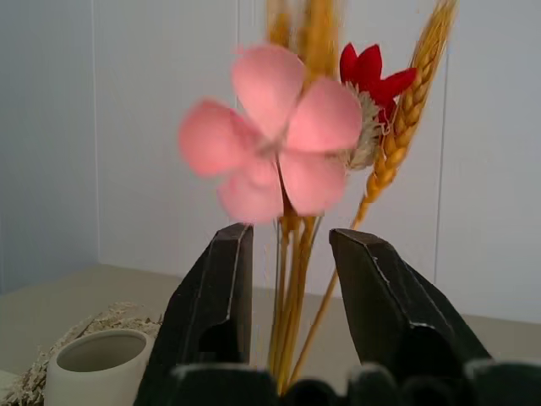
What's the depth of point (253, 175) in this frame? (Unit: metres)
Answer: Estimated at 0.093 m.
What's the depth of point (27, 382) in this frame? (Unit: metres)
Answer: Estimated at 0.301 m.
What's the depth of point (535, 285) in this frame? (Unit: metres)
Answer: Estimated at 0.539 m.
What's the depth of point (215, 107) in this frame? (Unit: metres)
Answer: Estimated at 0.094 m.
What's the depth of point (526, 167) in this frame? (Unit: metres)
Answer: Estimated at 0.535 m.
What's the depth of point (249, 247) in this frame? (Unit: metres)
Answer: Estimated at 0.096 m.
